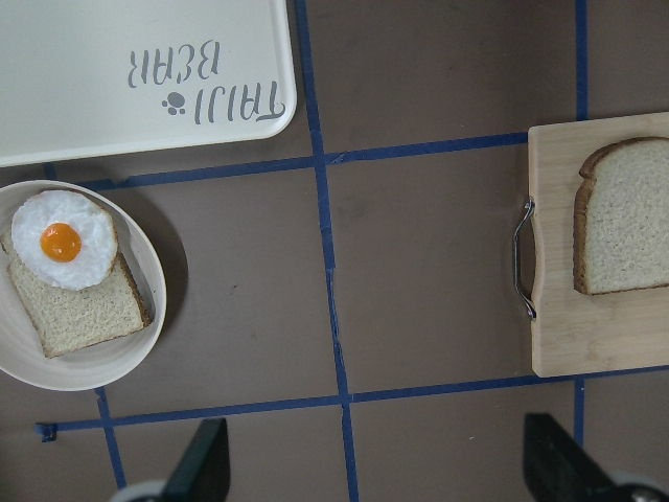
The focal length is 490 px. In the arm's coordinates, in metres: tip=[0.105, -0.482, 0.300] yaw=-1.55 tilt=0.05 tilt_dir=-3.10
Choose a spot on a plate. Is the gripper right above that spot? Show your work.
Plate: pixel (94, 366)
Where the gripper would land: (349, 260)
Error right in the picture: about -0.250 m
Error up in the picture: about -0.098 m
Picture right, in the arm's axes = (cos(yaw), sin(yaw)) = (cos(-1.55), sin(-1.55)) = (0.021, -1.000)
Picture up, in the arm's axes = (-sin(yaw), cos(yaw)) = (1.000, 0.021)
Move = error right * picture right + error up * picture up = -0.250 * (0.021, -1.000) + (-0.098) * (1.000, 0.021) = (-0.103, 0.248) m
Target = tip + move = (0.105, -0.482) + (-0.103, 0.248) = (0.002, -0.234) m
Length of the move = sqrt((-0.103)^2 + 0.248^2) = 0.269 m
Lined up (within 0.02 m)? 0.269 >= 0.02, so no
